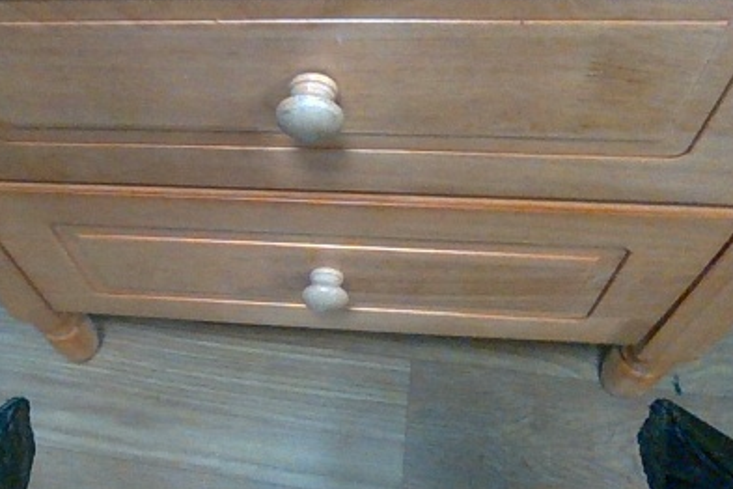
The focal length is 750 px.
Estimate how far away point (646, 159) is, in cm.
29.6
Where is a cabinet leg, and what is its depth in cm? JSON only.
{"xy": [77, 336], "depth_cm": 55.6}
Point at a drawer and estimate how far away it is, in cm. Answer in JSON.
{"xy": [420, 265], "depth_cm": 38.9}
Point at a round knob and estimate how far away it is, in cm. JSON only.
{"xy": [308, 112], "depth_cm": 26.7}
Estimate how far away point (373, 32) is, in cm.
25.6
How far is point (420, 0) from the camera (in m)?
0.242
